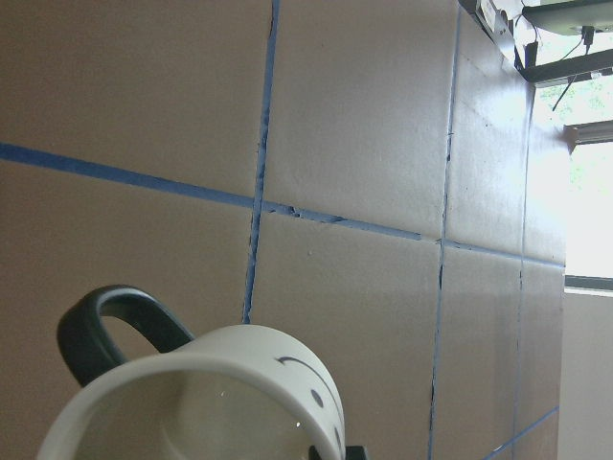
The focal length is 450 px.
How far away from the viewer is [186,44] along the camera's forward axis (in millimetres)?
364

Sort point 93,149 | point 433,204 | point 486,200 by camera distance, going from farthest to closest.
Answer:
point 486,200
point 433,204
point 93,149

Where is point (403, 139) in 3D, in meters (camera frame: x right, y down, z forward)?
(0.133, -0.128, 0.613)

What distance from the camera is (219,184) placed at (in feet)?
1.28

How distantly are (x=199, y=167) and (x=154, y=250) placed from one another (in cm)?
8.0

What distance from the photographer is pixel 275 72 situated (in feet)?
1.43

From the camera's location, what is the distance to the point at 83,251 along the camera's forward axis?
308 mm

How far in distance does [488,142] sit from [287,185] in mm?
542

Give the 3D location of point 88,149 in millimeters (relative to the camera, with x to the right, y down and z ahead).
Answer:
(-152, -57, 309)

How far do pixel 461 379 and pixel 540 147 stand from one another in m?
0.63

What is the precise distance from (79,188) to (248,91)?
0.586 feet

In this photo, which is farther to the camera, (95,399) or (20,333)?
(20,333)

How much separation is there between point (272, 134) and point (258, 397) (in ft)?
0.97

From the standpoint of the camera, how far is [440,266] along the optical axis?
699mm

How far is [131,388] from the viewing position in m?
0.14

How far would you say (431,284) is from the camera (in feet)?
2.22

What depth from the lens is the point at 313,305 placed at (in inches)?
18.99

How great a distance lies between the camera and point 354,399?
537 millimetres

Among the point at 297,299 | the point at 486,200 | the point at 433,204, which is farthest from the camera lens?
the point at 486,200

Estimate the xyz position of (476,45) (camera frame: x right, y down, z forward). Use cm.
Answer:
(30.1, -33.3, 79.1)

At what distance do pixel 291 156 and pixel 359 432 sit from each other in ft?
1.12

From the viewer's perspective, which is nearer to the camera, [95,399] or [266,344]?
[95,399]

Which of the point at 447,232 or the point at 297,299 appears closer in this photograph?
the point at 297,299
